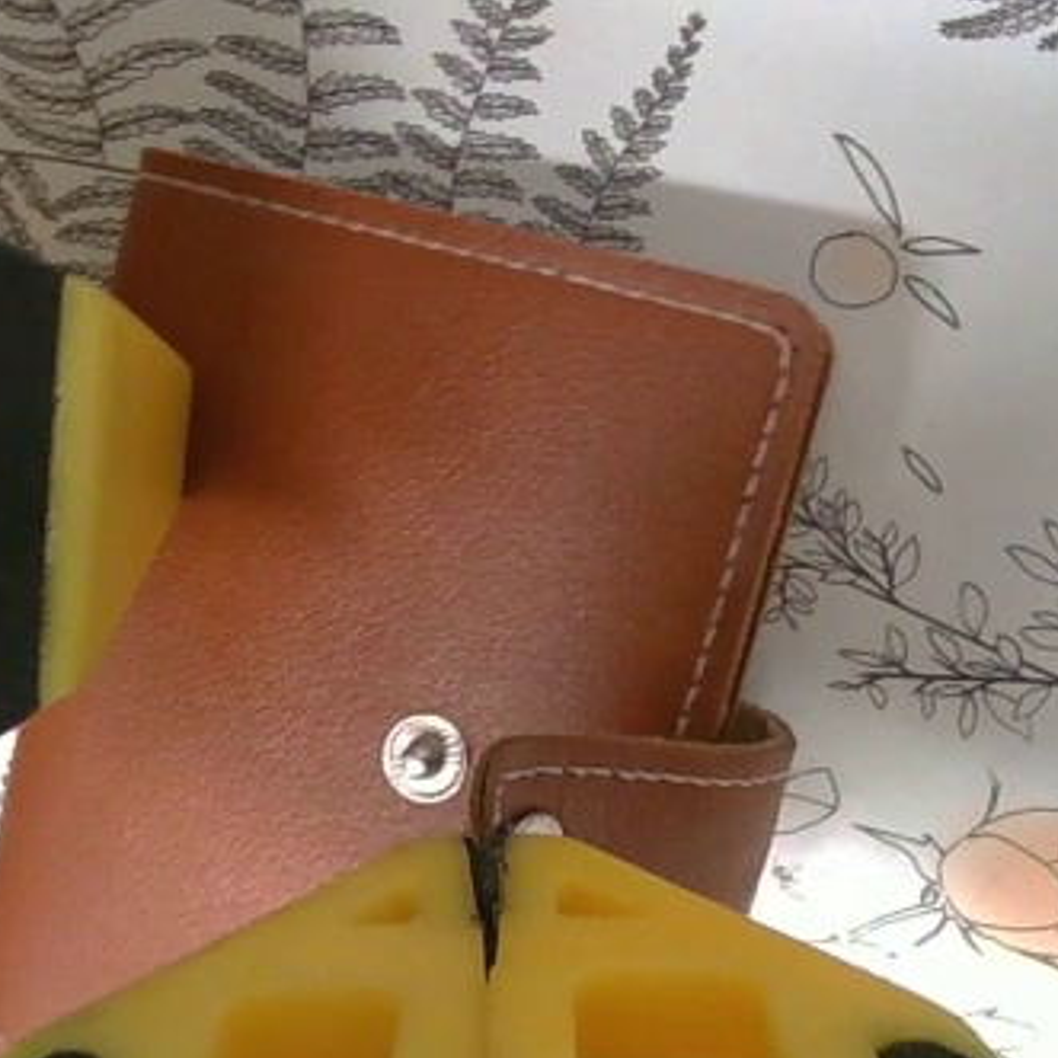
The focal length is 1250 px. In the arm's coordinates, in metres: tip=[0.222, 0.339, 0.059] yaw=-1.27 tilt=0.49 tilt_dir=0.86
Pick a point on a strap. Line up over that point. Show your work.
Strap: at (685, 810)
Spot straight below the gripper: (594, 736)
Gap right in the image ≈ 0.013 m
Gap up in the image ≈ 0.002 m
Image right, in the arm's axes = (cos(yaw), sin(yaw)) = (cos(-1.27), sin(-1.27)) = (0.296, -0.955)
Image up, in the arm's axes = (-sin(yaw), cos(yaw)) = (0.955, 0.296)
Move = gap right × image right + gap up × image up = 0.013 × (0.296, -0.955) + 0.002 × (0.955, 0.296) = (0.006, -0.012) m
New position = tip + move = (0.222, 0.339) + (0.006, -0.012) = (0.228, 0.327) m
Distance to move = √(0.006² + (-0.012)²) = 0.013 m
Lined up already (within 0.02 m)? 0.013 < 0.02, so yes
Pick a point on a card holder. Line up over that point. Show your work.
Card holder: at (455, 586)
Spot straight below the gripper: (594, 736)
Gap right in the image ≈ -0.011 m
Gap up in the image ≈ 0.019 m
Image right, in the arm's axes = (cos(yaw), sin(yaw)) = (cos(-1.27), sin(-1.27)) = (0.296, -0.955)
Image up, in the arm's axes = (-sin(yaw), cos(yaw)) = (0.955, 0.296)
Move = gap right × image right + gap up × image up = -0.011 × (0.296, -0.955) + 0.019 × (0.955, 0.296) = (0.015, 0.016) m
New position = tip + move = (0.222, 0.339) + (0.015, 0.016) = (0.237, 0.355) m
Distance to move = √(0.015² + 0.016²) = 0.022 m
Lined up already (within 0.02 m)? 0.022 ≥ 0.02, so no
